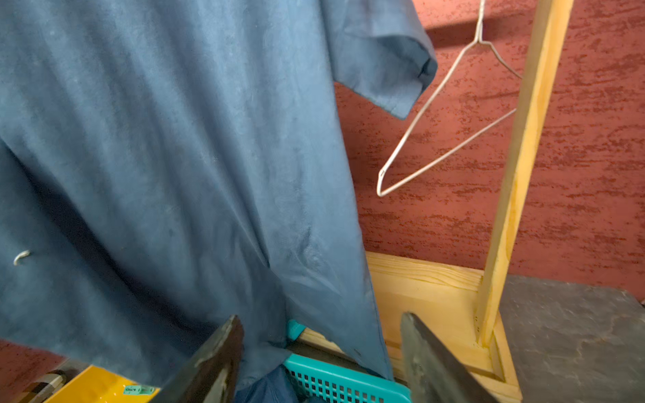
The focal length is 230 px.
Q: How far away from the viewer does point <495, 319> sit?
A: Around 0.412m
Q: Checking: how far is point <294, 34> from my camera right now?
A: Around 0.167m
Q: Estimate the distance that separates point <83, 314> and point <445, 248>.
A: Around 0.647m
